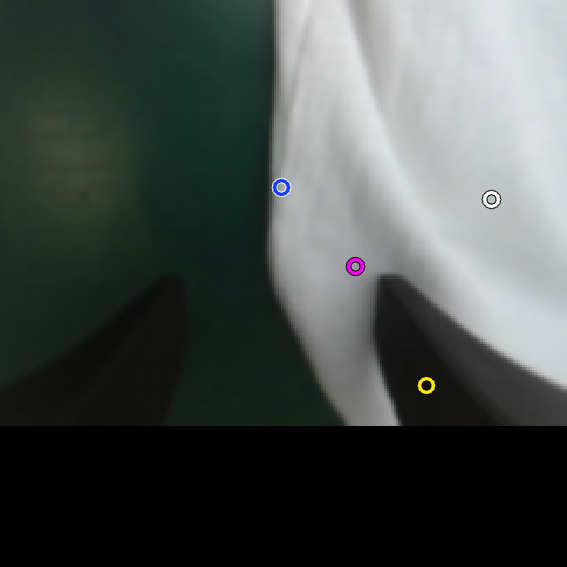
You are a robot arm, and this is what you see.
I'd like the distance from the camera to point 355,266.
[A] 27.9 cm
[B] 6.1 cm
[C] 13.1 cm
[C]
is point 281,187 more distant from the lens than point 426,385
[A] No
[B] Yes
[B]
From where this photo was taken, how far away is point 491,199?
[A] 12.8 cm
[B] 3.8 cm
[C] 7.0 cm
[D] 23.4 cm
[A]
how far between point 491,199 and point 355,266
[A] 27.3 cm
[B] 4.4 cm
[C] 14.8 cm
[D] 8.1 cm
[B]
